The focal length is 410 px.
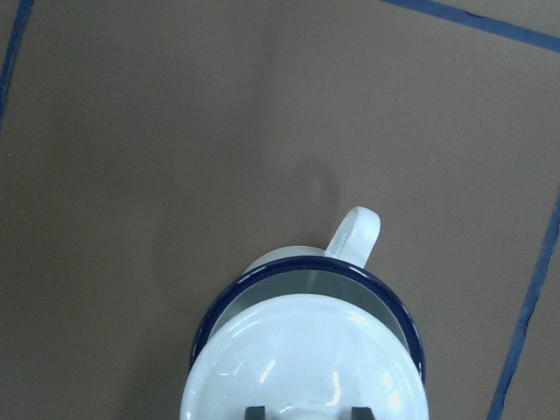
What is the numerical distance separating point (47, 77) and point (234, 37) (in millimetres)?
134

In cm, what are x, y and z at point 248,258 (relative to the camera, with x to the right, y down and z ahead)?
(-2.2, 3.3, 28.9)

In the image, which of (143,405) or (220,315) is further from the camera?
(143,405)

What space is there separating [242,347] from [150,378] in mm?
171

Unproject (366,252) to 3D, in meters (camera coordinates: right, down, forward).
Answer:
(0.045, 0.021, 0.214)

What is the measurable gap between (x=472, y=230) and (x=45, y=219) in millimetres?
302

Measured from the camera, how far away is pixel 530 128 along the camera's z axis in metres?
0.283

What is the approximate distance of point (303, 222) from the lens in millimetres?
288

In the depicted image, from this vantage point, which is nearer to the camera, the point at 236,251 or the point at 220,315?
the point at 220,315

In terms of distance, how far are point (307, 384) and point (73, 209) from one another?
21.9 centimetres

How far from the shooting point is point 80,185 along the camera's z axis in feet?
0.944

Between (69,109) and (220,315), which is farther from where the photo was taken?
(69,109)

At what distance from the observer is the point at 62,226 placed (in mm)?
289

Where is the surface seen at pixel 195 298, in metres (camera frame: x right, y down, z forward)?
(-0.060, 0.062, 0.290)

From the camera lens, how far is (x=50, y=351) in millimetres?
293

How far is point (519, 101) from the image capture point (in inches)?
11.12

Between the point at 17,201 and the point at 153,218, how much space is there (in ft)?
0.321

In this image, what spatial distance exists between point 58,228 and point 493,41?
1.093ft

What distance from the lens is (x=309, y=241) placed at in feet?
0.945

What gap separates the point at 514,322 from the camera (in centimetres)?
28.9

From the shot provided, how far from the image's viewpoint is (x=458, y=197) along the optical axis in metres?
0.286
